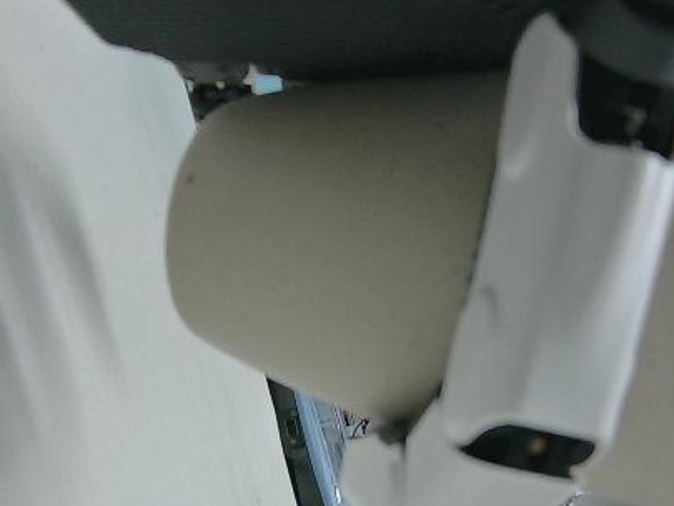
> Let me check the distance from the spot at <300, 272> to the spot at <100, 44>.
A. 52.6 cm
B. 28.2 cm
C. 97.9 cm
B
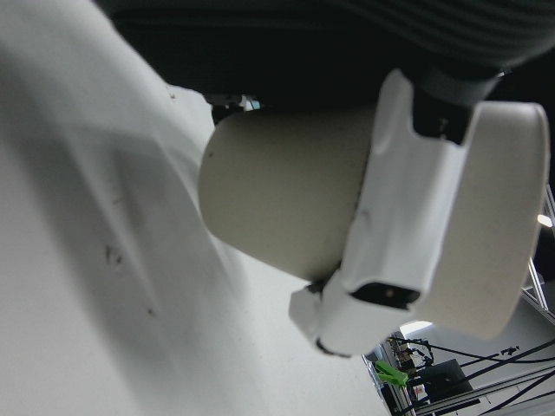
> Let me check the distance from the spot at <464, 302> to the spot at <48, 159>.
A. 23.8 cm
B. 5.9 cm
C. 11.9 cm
C
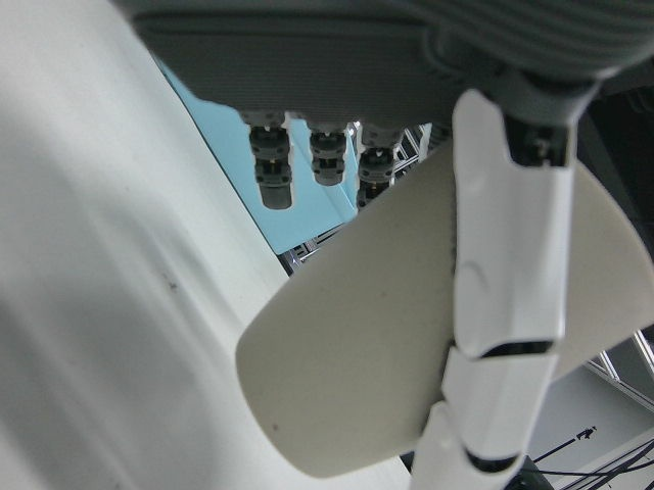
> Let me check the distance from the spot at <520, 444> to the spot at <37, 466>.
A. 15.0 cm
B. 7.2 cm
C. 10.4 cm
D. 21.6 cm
C
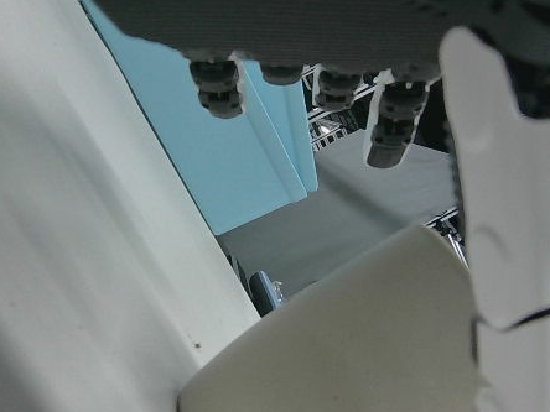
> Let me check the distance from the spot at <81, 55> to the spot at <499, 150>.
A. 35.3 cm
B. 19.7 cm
A
